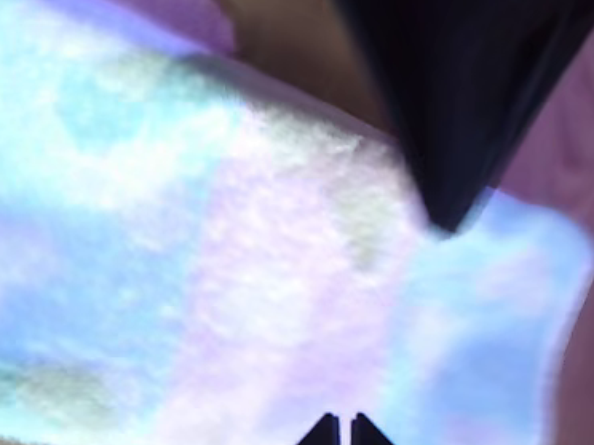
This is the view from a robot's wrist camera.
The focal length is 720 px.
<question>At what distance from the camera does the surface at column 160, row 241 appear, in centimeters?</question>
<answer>approx. 22.8 centimeters</answer>
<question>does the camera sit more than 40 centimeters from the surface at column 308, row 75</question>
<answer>no</answer>
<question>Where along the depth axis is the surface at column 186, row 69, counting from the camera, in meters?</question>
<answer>approx. 0.226 meters</answer>
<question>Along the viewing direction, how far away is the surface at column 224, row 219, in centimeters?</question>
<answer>approx. 23.8 centimeters</answer>
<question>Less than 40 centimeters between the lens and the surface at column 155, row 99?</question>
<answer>yes</answer>
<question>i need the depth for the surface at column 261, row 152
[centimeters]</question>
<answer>approx. 24.4 centimeters</answer>
